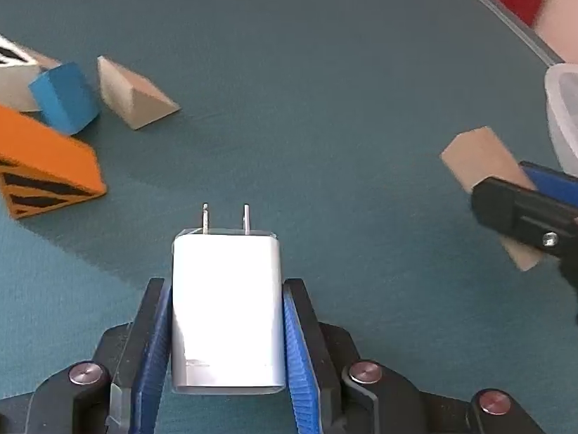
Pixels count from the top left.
1. Splitting the image with a vertical line between the white plug charger and the blue block seen at (63, 98), is the white plug charger in the left or right part?
A. left
B. right
B
2. A robot reported the white plug charger as the less distant object compared with the tan wedge seen at (133, 102). Was that report accurate?
A. yes
B. no
A
3. If this photo were rotated a quarter turn anticlockwise, which part would the tan wedge seen at (133, 102) end up in, bottom or top?
A. bottom
B. top
A
4. Counting the tan wedge seen at (133, 102) and the white plug charger, how many lie further left in the image than the white plug charger: one or none?
A. none
B. one
B
5. For an observer way out past the white plug charger and the tan wedge seen at (133, 102), facing the camera, which would be the background object, the white plug charger or the tan wedge seen at (133, 102)?
A. the tan wedge
B. the white plug charger
B
